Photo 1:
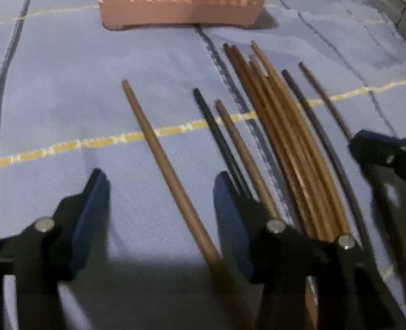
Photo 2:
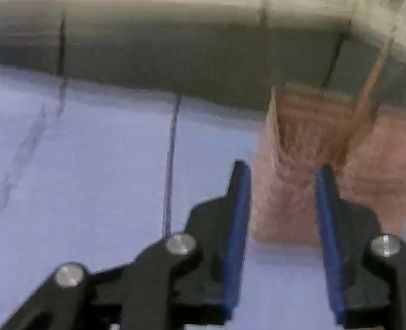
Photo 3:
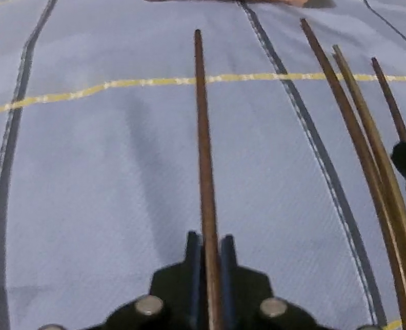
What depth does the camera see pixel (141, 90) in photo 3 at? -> 16.9 centimeters
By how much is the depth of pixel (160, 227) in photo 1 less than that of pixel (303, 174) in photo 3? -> 3.2 centimeters
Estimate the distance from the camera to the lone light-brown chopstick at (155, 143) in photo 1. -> 13.7 centimeters
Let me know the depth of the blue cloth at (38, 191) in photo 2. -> 32.9 centimeters
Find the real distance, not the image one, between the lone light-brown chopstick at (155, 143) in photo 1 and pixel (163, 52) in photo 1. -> 8.2 centimeters
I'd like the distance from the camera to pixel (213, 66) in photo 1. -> 18.0 centimeters
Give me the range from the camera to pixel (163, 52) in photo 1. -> 17.4 centimeters
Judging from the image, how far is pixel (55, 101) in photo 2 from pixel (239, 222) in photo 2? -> 40.4 centimeters
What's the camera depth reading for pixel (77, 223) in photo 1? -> 7.9 centimeters
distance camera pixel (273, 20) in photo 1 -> 24.0 centimeters
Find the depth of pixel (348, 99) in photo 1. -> 20.6 centimeters
